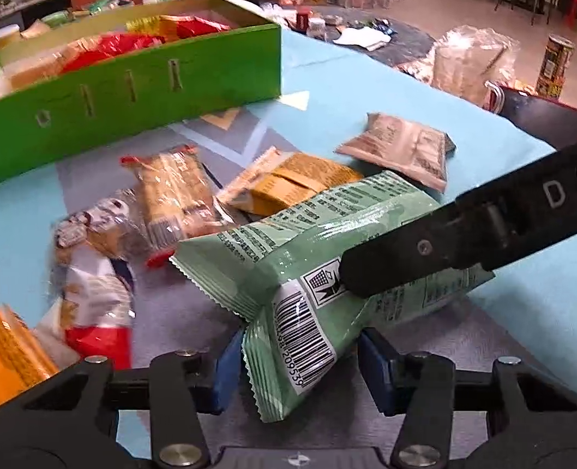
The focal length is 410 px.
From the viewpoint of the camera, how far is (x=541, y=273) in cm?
19.9

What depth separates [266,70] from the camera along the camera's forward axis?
31.8cm

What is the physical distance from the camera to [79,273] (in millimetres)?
152

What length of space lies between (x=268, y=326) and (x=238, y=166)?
153 millimetres

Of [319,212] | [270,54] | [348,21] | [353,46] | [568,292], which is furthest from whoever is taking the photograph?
[348,21]

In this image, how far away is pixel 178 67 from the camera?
0.924ft

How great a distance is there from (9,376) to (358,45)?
0.996 meters

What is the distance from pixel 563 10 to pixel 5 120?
531.1 cm

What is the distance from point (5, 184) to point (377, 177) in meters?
0.271

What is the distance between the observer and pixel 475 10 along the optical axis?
292.8cm

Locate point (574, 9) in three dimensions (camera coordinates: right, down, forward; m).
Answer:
(3.066, -2.462, 3.118)

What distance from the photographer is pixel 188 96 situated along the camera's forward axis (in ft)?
0.992

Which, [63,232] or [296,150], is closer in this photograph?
[63,232]

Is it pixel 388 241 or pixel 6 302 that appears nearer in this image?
pixel 388 241

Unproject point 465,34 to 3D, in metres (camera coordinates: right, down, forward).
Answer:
(0.283, -0.324, 0.560)

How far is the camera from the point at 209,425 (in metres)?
0.145

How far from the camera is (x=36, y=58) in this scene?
0.366 m

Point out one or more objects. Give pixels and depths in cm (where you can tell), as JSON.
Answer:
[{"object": "clear cracker pack", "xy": [174, 196]}, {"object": "green box", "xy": [124, 92], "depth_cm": 27.4}, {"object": "pale green snack bag", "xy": [326, 256], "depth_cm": 14.8}, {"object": "red-and-white bag", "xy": [91, 289], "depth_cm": 15.0}]
